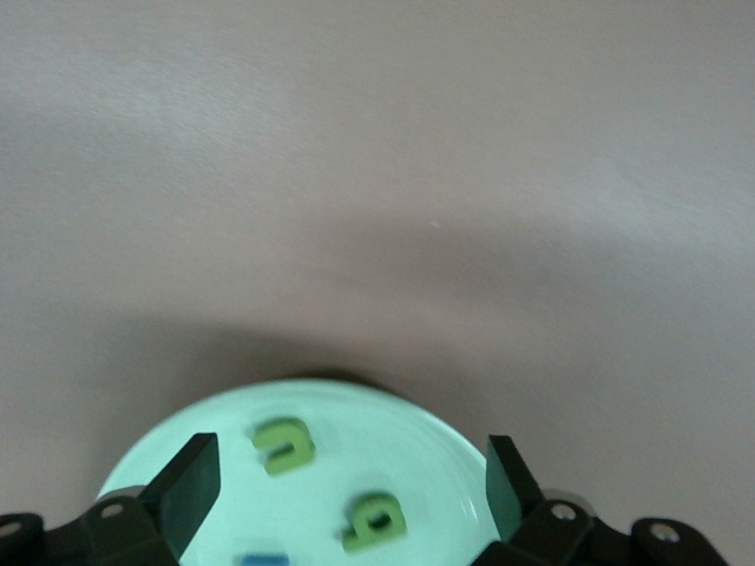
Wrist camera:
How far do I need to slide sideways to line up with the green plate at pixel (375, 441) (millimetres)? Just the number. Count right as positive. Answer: +8
